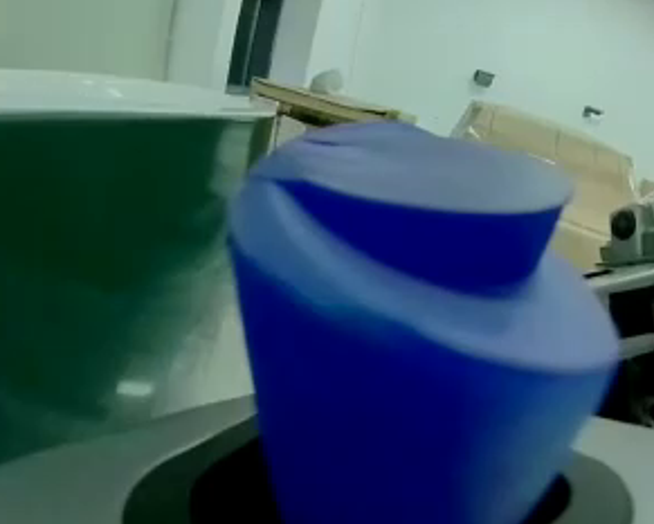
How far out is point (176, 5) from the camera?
0.948 metres

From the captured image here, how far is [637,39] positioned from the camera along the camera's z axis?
6.401ft

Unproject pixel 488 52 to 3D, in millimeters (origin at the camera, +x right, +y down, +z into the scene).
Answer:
(1437, -1877, 2479)

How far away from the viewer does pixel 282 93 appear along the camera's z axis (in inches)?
36.53

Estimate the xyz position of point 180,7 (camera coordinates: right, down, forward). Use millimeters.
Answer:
(-534, -856, 950)

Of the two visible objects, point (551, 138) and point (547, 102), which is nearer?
point (551, 138)

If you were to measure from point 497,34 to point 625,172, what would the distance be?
249.6 cm

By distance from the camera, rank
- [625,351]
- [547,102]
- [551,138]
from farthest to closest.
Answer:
[547,102]
[551,138]
[625,351]

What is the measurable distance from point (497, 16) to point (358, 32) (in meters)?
1.342

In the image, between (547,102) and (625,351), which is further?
(547,102)

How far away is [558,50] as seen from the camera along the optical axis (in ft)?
7.438

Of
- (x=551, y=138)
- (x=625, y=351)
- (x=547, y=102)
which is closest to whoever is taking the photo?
(x=625, y=351)

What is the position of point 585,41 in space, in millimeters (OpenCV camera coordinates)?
(2323, -1968, 2146)

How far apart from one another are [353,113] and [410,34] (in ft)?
8.096

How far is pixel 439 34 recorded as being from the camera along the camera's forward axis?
2.530 meters

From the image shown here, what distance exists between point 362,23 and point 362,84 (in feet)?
2.021

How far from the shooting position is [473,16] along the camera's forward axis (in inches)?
93.54

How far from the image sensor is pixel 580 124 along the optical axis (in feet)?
8.131

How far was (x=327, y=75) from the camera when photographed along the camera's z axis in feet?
3.811

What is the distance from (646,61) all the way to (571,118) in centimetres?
98.5

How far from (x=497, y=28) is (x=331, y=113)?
267.1 cm

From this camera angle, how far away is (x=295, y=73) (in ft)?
5.847
